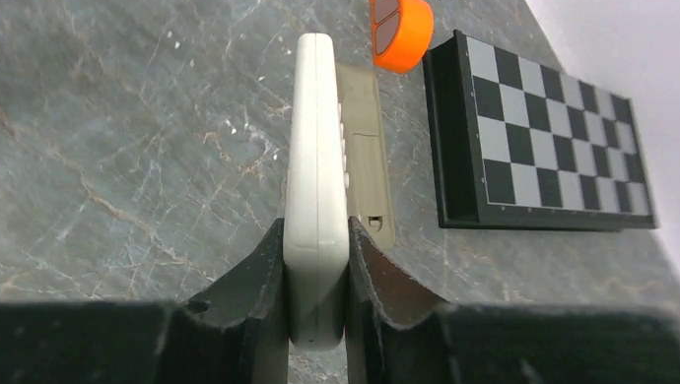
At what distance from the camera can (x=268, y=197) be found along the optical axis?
0.26 metres

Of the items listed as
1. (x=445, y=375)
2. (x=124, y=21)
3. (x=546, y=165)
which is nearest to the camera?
(x=445, y=375)

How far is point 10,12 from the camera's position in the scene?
20.0 centimetres

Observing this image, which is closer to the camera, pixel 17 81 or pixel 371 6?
pixel 17 81

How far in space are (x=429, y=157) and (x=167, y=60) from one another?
0.700ft

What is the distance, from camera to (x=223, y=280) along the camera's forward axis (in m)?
0.09

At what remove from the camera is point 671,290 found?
57.9cm

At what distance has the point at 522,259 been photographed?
0.40 m

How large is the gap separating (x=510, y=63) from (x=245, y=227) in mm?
281

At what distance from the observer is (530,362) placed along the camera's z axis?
0.03 m

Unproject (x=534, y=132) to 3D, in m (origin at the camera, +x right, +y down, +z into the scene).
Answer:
(0.173, -0.053, 0.384)

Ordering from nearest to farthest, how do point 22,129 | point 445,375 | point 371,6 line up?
point 445,375
point 22,129
point 371,6

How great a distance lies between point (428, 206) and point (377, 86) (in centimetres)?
10.4

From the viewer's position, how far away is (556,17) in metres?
0.52

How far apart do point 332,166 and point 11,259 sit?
16.4 cm

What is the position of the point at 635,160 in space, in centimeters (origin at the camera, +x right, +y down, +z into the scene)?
(33.7, -3.6, 49.6)

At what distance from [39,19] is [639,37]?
57.1 cm

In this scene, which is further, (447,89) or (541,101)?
(541,101)

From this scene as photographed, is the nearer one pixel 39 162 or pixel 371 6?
pixel 39 162

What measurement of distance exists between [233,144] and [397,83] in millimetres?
158

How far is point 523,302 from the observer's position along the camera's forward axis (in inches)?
15.48

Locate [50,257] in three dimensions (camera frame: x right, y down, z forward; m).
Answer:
(-0.136, 0.031, 0.194)

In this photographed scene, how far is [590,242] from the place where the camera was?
481mm
